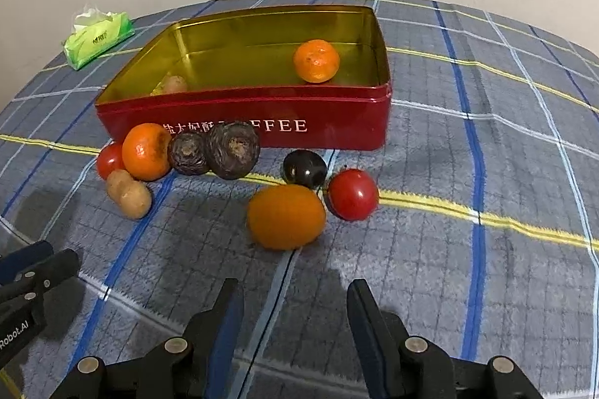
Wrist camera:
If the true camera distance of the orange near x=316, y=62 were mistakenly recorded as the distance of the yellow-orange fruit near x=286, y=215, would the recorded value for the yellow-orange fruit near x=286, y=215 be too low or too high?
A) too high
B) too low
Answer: A) too high
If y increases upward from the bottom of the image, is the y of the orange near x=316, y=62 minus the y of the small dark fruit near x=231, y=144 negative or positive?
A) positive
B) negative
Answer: A) positive
